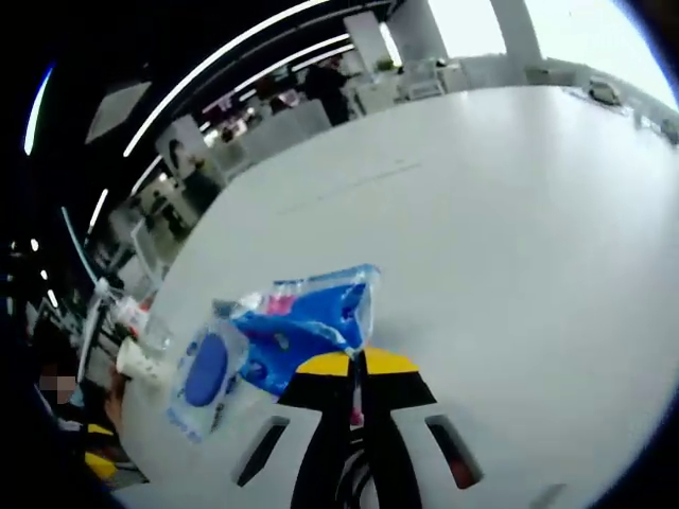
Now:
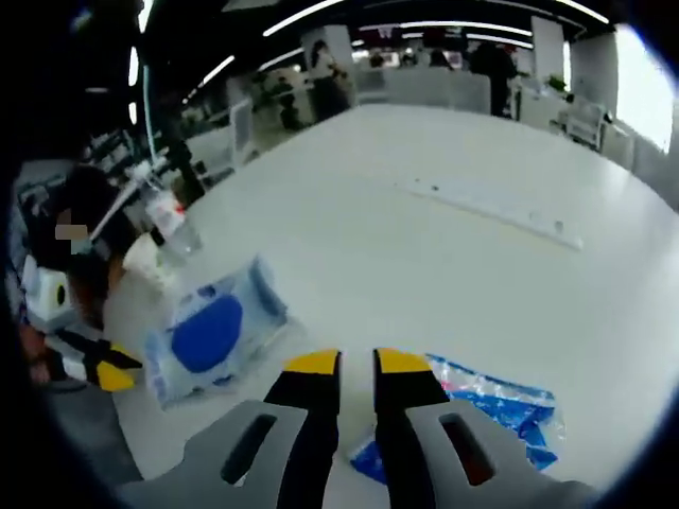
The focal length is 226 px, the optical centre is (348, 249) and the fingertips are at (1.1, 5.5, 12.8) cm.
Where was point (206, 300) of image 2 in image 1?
[193, 355]
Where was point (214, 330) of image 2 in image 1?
[209, 363]
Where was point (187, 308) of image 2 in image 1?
[184, 368]
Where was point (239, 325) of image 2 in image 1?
[224, 345]
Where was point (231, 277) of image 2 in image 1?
[204, 325]
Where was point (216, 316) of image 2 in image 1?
[207, 353]
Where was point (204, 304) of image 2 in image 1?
[193, 358]
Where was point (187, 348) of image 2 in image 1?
[197, 392]
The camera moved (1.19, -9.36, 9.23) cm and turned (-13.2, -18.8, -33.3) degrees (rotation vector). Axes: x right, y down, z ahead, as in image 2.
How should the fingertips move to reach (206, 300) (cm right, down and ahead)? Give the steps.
Match in image 1: (193, 355)
Lens distortion: too large to triangulate
Depth ≈ 22.3 cm
Right of the camera ≈ -16.8 cm
Down from the camera ≈ 6.1 cm
From the fingertips = (right, down, depth) - fingertips = (-16.8, 6.1, 22.3) - (1.1, 5.5, 12.8) = (-17.9, 0.6, 9.5) cm
Between the fingers? no
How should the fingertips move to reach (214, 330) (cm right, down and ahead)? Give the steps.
Match in image 1: (209, 363)
Lens distortion: too large to triangulate
Depth ≈ 19.2 cm
Right of the camera ≈ -13.8 cm
Down from the camera ≈ 8.4 cm
From the fingertips = (right, down, depth) - fingertips = (-13.8, 8.4, 19.2) - (1.1, 5.5, 12.8) = (-14.9, 2.9, 6.4) cm
Between the fingers? no
